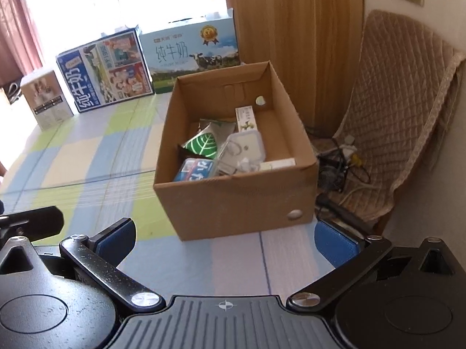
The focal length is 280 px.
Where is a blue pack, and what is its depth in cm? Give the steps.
Pixel: (196, 169)
Opposite edges: (179, 169), (212, 169)
Apparent size = 212 - 179 = 33 px
Real size ~ 5.1 cm
Distance = focal length * real size / apparent size = 280 * 5.1 / 33 = 43.3 cm
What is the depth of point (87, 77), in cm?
75.3
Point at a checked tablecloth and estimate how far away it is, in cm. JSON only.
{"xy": [80, 165], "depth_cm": 62.0}
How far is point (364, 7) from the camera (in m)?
0.80
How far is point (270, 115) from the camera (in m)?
0.64
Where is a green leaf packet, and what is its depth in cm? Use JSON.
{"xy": [203, 146], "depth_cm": 49.8}
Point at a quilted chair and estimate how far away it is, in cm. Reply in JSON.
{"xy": [398, 114], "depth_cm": 67.8}
